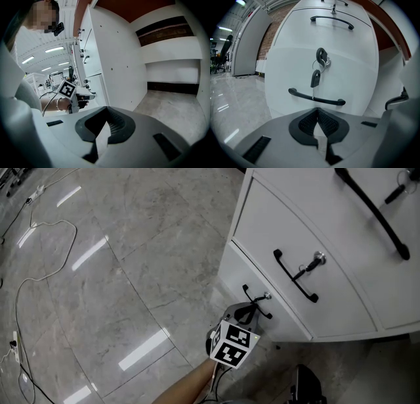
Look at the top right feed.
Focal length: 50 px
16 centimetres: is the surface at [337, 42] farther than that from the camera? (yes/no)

no

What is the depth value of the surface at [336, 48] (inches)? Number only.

3.4

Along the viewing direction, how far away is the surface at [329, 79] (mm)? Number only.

95

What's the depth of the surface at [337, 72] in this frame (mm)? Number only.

92

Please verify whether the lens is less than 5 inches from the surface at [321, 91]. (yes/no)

yes

